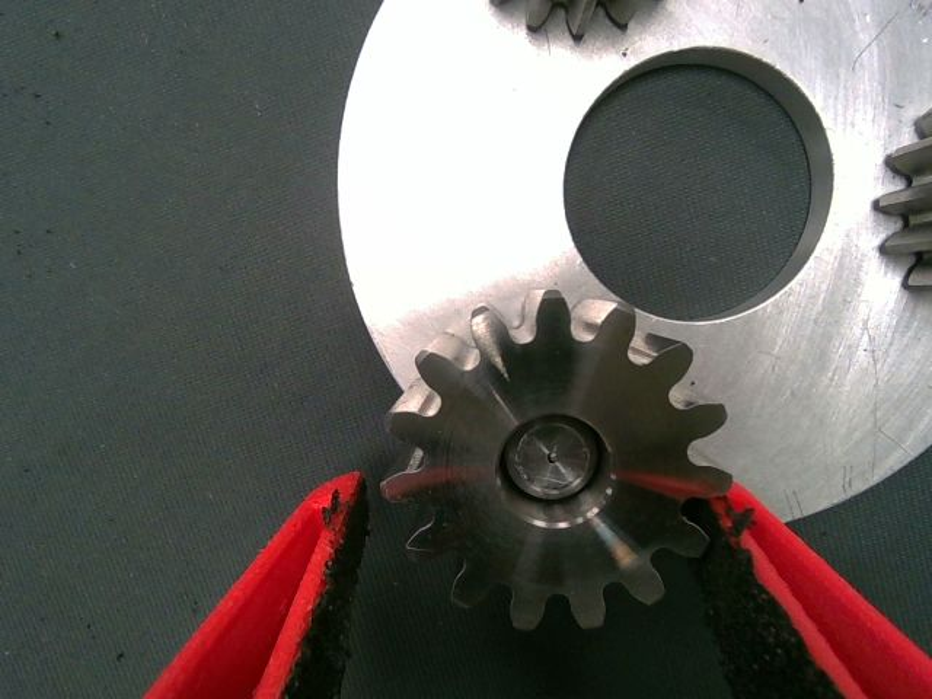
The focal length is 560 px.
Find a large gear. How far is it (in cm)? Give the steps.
Position in the image: (558, 456)
Edge pixels: (505, 584), (618, 303)
Apparent span = √((618 − 505)² + (584 − 303)²) = 303 px
Real span ≈ 4.4 cm
Depth = focal length × real span ÷ apparent span = 560 × 4.4 ÷ 303 = 8.1 cm
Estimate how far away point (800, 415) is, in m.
0.112
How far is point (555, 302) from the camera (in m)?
0.075
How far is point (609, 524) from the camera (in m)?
0.080
